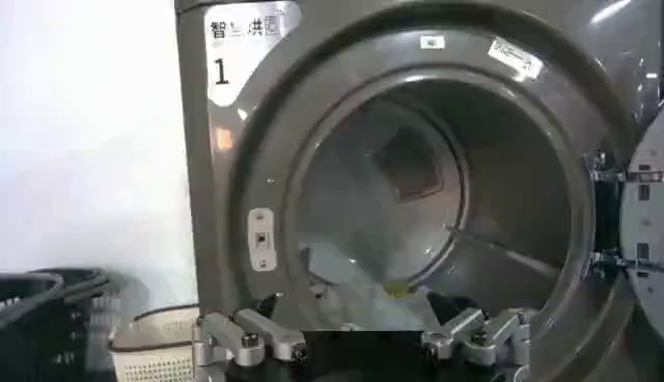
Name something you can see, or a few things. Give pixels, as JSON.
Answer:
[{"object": "pale clothes", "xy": [348, 278]}]

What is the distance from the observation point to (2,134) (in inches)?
14.24
